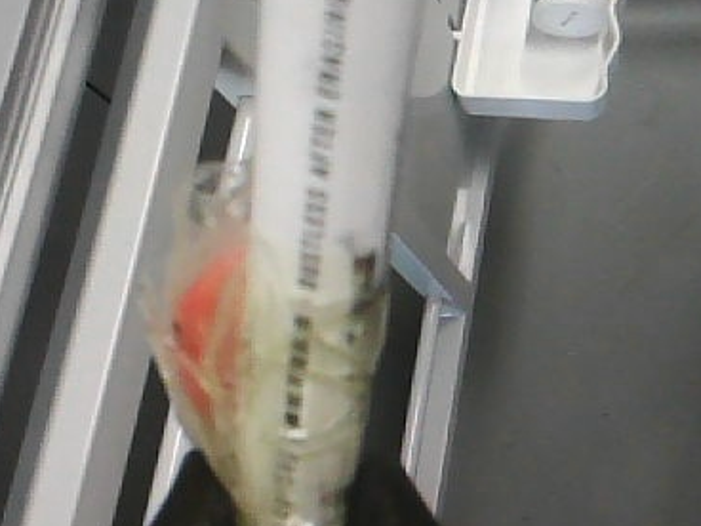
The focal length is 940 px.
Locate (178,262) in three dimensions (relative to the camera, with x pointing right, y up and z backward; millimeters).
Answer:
(-20, 0, -106)

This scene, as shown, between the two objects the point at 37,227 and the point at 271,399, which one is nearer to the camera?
the point at 271,399

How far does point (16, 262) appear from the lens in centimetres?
19.1

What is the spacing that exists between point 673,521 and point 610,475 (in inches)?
2.48

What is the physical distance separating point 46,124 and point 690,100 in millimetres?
869

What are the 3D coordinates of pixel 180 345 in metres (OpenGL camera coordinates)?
(-0.019, -0.009, -0.104)

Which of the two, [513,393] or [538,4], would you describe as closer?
[538,4]

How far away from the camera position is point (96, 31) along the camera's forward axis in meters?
0.21

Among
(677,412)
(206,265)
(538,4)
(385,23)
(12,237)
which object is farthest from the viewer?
(677,412)

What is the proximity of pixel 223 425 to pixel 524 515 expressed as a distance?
33.13 inches

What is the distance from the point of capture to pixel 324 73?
78mm

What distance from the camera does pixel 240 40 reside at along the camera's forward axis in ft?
0.89

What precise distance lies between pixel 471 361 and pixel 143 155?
0.74 meters

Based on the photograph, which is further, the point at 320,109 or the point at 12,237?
the point at 12,237

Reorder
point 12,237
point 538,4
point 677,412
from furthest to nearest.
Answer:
point 677,412 > point 538,4 > point 12,237

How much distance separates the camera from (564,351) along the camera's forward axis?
92.1 centimetres

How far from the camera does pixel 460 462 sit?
923mm

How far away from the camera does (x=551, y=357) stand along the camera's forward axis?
36.37 inches

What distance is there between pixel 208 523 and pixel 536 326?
866mm

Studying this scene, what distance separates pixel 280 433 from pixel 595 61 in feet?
1.52

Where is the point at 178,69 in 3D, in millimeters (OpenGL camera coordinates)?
(-45, 51, -244)

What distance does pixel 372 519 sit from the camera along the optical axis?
95 millimetres

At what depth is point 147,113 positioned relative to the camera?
239mm
